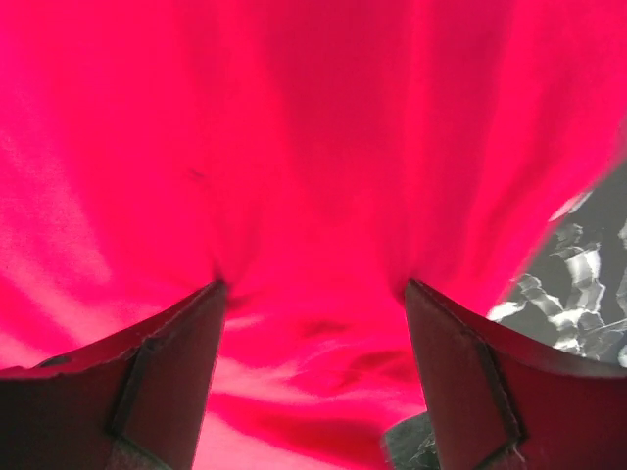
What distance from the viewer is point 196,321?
4.53 inches

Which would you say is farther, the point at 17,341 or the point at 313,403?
the point at 313,403

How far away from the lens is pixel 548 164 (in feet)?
0.409

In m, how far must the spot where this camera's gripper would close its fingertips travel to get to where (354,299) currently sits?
0.016

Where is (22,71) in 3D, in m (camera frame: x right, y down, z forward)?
(-0.077, -0.044, 0.099)

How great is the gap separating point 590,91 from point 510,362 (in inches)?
3.54

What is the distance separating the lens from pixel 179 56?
0.331 ft

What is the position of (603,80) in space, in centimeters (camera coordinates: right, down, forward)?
(8.3, -4.6, 11.0)

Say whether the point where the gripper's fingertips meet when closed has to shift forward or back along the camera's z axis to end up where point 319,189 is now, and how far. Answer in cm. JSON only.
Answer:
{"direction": "back", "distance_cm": 2.5}

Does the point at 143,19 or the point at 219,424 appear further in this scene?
the point at 219,424

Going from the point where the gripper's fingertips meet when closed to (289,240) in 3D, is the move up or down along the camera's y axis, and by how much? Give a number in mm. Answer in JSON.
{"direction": "up", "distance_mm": 19}

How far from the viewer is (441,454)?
108mm

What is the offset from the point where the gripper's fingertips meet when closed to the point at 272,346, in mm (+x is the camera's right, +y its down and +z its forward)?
(-17, 25, 10)

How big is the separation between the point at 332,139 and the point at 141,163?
59 mm

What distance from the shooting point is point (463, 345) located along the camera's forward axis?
0.297 ft

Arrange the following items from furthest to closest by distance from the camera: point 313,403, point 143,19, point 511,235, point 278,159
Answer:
point 313,403, point 511,235, point 278,159, point 143,19

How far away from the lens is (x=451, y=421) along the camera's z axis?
10.0cm

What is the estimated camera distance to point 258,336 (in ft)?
0.511

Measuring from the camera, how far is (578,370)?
62mm

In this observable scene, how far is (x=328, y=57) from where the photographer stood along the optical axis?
4.05 inches

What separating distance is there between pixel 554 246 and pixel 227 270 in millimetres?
126

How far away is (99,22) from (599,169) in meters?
0.157

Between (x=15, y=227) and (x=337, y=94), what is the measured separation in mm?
112

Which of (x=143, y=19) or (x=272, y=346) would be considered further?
(x=272, y=346)

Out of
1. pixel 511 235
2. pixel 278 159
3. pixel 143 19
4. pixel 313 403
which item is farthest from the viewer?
pixel 313 403

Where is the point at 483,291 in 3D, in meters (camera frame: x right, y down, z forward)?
(0.067, 0.021, 0.154)
